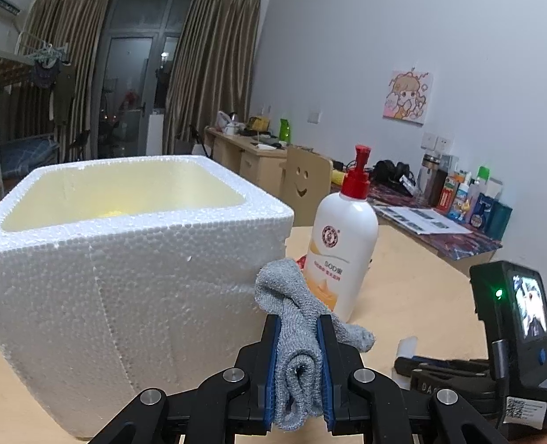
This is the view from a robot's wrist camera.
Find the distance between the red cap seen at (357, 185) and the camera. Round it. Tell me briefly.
Looks like 25 centimeters.
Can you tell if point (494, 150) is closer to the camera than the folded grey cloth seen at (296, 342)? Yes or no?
no
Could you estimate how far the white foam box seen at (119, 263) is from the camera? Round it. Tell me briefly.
About 9 centimeters.
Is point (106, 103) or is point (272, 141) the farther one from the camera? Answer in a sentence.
Point (106, 103) is farther.
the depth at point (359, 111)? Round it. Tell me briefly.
152 centimeters, roughly.
